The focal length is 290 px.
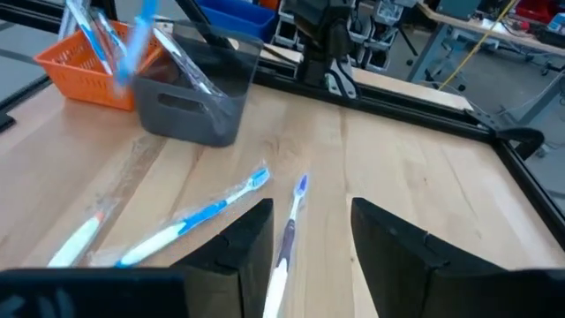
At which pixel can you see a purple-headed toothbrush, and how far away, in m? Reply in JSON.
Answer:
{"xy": [291, 222], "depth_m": 0.310}

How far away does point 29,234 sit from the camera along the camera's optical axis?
241mm

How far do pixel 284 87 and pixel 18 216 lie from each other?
1.292 feet

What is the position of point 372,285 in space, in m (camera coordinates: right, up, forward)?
(0.026, -0.038, 0.085)

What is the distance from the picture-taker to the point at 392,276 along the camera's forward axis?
0.240 feet

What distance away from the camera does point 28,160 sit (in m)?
0.29

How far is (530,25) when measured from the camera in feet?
6.63

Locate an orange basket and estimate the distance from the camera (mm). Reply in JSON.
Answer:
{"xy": [89, 62], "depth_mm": 413}

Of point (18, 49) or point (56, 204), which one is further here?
point (18, 49)

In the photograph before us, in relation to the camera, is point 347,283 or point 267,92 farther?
point 267,92

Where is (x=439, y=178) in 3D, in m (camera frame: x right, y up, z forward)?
(0.232, -0.027, 0.427)

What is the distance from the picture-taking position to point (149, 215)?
27.9 cm

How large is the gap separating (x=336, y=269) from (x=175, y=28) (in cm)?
42.5

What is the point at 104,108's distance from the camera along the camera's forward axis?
1.241ft

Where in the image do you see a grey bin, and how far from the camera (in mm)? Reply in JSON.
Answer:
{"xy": [199, 98], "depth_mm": 315}

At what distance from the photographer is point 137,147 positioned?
341mm

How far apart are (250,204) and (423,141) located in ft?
1.12

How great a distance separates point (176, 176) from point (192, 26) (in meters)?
0.27

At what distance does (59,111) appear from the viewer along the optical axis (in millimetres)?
356

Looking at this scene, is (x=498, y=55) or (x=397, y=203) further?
(x=498, y=55)
